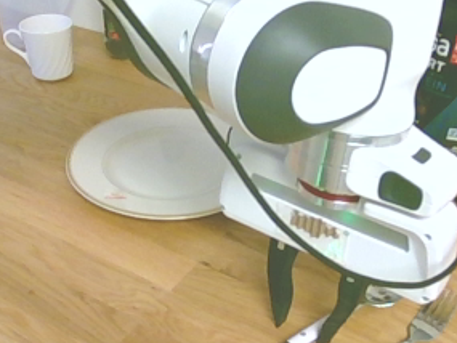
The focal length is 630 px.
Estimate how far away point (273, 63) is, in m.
0.335
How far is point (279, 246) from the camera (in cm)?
54.1
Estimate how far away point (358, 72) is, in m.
0.357
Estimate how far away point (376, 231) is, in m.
0.470
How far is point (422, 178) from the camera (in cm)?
42.1
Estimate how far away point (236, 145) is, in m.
0.520
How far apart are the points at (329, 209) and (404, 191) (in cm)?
7.5
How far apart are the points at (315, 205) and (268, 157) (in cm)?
5.3
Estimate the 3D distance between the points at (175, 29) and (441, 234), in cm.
22.4
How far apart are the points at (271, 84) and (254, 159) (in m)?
0.174
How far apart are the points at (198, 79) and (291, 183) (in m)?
0.155
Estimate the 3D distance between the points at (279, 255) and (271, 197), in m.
0.058
